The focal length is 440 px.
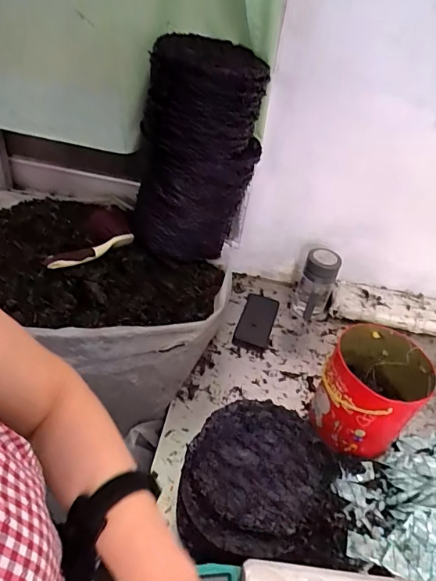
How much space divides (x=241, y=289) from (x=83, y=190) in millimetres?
465

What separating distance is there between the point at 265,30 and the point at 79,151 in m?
0.539

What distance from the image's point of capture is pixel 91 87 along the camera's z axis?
877 mm

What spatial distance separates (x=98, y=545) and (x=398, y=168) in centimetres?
86.4

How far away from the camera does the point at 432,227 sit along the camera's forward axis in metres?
0.989

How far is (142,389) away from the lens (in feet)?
2.560

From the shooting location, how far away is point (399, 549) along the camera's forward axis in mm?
663

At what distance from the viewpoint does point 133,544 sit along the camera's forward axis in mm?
339

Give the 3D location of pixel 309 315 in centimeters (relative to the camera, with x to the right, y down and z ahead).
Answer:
(21.5, 5.8, 103.3)

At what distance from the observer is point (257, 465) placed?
0.652 m

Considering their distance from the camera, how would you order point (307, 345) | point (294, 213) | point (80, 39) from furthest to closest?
1. point (294, 213)
2. point (307, 345)
3. point (80, 39)

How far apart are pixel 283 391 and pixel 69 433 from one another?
0.565 meters

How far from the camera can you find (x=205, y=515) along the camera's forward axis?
1.977ft

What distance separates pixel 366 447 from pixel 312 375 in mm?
183

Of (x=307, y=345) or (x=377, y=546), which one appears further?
(x=307, y=345)

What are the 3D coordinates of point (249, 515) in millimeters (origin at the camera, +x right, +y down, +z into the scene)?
(43, 305, 597)

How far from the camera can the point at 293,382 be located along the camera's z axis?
89.7 cm

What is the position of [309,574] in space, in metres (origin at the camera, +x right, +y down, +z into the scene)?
(0.103, 0.317, 0.491)

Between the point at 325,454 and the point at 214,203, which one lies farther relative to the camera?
the point at 214,203

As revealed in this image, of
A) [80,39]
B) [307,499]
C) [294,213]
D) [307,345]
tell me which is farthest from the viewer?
[294,213]

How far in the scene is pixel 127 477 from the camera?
1.246ft

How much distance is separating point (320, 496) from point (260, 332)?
406 mm
